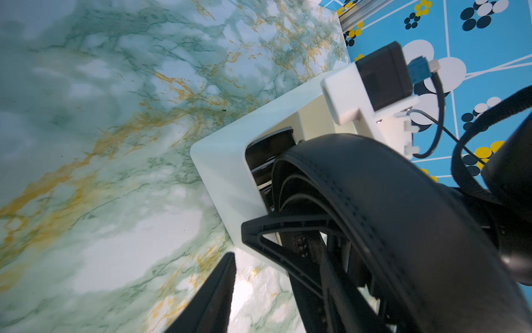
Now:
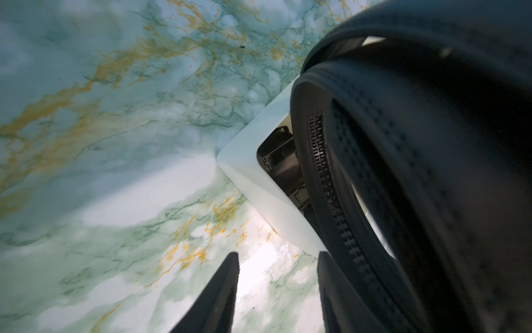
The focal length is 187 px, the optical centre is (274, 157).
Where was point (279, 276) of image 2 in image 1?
[259, 317]
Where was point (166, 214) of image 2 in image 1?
[153, 271]
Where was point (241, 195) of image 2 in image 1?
[223, 242]
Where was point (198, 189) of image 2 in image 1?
[184, 242]
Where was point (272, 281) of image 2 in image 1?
[252, 324]
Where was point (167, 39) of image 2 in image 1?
[159, 111]
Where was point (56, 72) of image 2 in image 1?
[59, 151]
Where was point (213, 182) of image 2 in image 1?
[197, 234]
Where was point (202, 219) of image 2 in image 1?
[187, 271]
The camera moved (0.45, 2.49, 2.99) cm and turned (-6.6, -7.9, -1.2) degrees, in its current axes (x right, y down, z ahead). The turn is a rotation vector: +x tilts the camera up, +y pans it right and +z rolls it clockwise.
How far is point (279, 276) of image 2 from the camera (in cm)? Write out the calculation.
In image 1: (259, 317)
Lens distortion: small, but non-square pixels can throw off triangulation
Depth ≈ 19.5 cm
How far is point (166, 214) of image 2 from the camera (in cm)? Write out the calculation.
In image 1: (153, 271)
Lens distortion: small, but non-square pixels can throw off triangulation
Depth ≈ 13.6 cm
